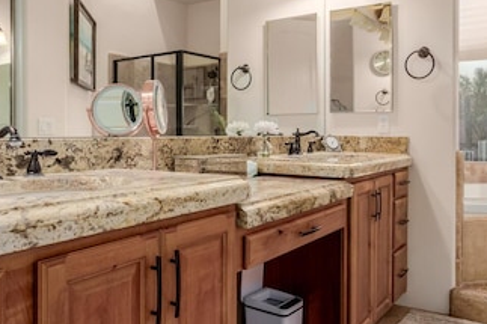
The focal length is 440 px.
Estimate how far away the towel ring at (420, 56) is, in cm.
271.9
